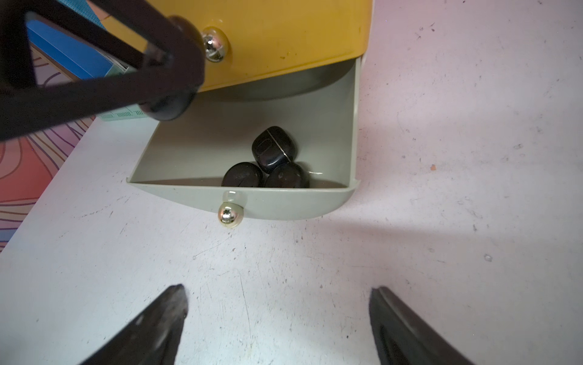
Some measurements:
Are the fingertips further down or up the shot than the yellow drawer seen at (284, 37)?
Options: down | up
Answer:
down
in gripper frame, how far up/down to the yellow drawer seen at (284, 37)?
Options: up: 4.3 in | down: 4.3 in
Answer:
up: 4.3 in
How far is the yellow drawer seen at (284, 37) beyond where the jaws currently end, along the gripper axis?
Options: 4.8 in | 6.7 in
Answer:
4.8 in
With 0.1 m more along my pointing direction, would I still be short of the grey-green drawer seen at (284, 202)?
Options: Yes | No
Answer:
No
